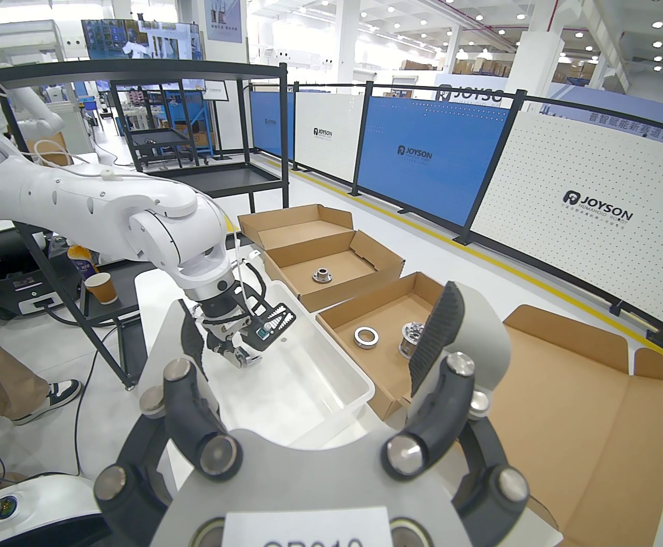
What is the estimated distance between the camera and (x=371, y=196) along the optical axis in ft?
8.90

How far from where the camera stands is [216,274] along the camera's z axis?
34.2 centimetres

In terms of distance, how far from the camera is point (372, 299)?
1.858 feet

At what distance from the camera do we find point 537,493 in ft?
0.72

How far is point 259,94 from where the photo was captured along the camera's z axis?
318.7cm

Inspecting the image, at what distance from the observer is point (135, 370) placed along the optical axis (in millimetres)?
936

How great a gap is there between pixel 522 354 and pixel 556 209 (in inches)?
64.08

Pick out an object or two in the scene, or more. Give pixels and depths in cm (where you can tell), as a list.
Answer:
- paper cup [101, 287]: 76.9 cm
- black rack [156, 140]

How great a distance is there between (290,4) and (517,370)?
5073mm

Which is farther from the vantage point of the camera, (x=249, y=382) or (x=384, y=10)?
(x=384, y=10)

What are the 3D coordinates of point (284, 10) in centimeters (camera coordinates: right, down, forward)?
(-61.1, -387.6, 339.6)

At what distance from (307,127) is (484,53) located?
4.09m

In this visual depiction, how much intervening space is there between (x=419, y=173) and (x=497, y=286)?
111.1cm

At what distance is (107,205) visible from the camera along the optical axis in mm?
266

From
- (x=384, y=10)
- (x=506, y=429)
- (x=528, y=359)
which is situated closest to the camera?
(x=506, y=429)

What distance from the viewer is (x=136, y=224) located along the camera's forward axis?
10.92 inches

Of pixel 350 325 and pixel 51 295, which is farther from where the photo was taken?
pixel 51 295

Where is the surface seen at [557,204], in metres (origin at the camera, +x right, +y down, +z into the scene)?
(1.430, -0.414, 1.440)
